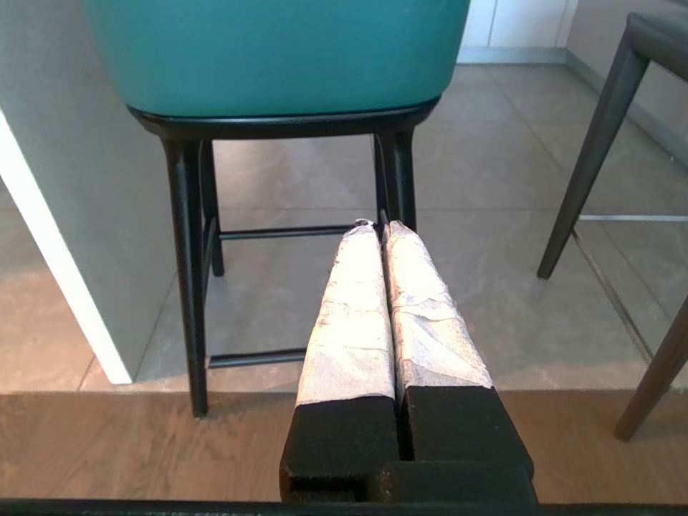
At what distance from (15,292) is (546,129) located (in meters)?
1.792

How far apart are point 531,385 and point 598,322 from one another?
257mm

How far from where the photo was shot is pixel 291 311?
3.407ft

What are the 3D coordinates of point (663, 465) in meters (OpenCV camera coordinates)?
(0.540, 0.351, 0.777)

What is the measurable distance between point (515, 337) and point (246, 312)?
58.6cm

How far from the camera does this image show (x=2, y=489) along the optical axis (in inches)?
28.87

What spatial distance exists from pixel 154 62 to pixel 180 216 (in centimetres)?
21.6

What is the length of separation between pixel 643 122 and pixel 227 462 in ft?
5.907

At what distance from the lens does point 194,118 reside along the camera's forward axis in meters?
0.490

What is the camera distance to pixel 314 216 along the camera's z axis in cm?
132.7

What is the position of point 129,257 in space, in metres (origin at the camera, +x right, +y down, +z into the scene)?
(-0.402, -0.001, 0.862)

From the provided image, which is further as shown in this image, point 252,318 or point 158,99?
point 252,318

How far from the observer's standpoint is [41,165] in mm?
611

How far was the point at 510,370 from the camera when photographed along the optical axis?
92.5 cm

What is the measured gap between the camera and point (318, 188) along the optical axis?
144.4cm

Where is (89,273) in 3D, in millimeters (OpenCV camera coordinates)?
(-404, 25, 729)

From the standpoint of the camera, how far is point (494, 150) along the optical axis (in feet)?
5.395

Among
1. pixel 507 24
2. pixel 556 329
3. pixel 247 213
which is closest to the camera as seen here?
pixel 556 329

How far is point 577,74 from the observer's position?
2.212m

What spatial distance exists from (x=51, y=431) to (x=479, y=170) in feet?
4.432

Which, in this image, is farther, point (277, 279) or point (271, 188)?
point (271, 188)

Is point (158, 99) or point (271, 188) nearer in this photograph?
point (158, 99)

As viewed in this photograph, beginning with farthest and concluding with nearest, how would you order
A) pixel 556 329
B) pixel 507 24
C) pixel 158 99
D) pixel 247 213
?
pixel 507 24 → pixel 247 213 → pixel 556 329 → pixel 158 99
